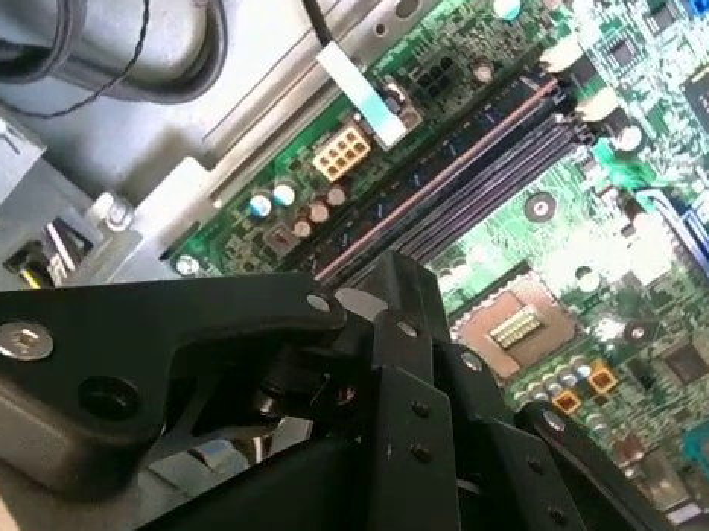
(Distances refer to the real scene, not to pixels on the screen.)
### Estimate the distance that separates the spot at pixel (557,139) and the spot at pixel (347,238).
0.080 m

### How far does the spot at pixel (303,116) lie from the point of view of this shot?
0.223 m

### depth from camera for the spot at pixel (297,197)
0.224 m

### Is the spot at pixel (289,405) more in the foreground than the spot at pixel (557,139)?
Yes

